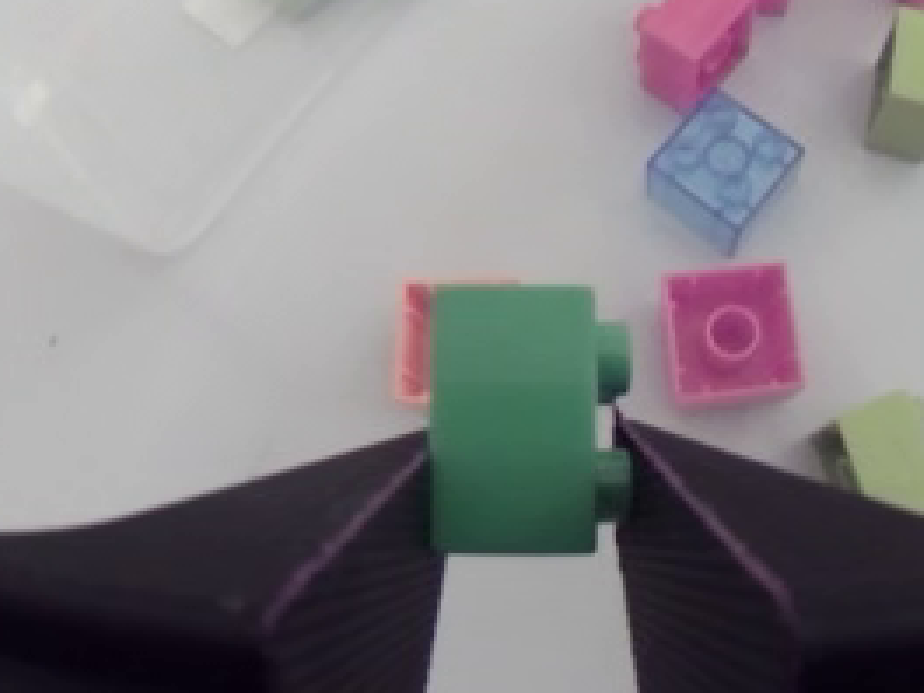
Q1. how long is the studded green brick actually, not in the image
Roughly is fine. Answer in a sentence.
A1. That's around 34 mm.

Q2. 10 mm: is the studded green brick wider than that? True or false?
A2. true

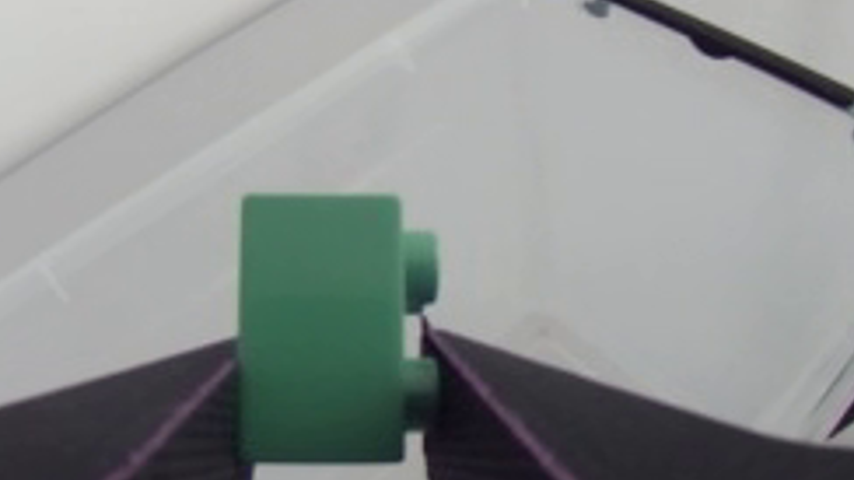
Q3. how long is the green brick actually, not in the image
Roughly is fine. Answer in a sentence.
A3. That's around 34 mm.

